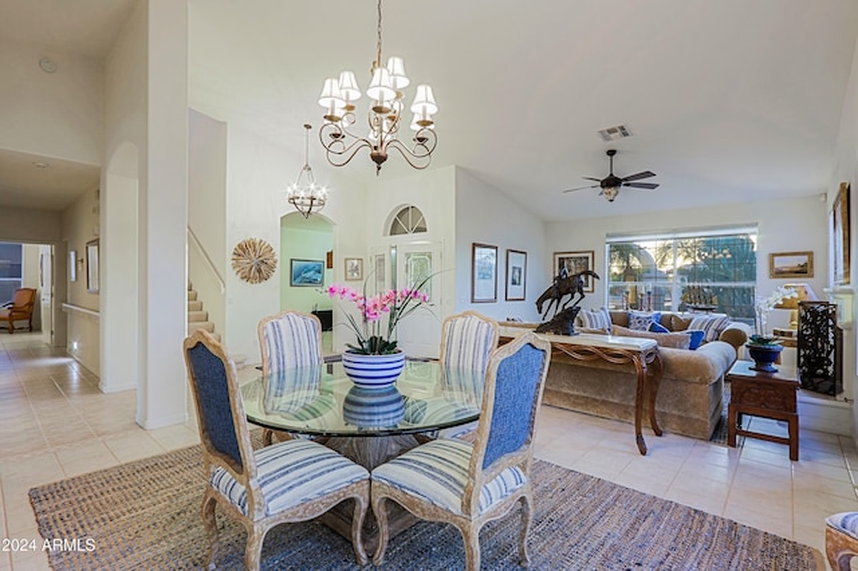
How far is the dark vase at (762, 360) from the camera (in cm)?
319.5
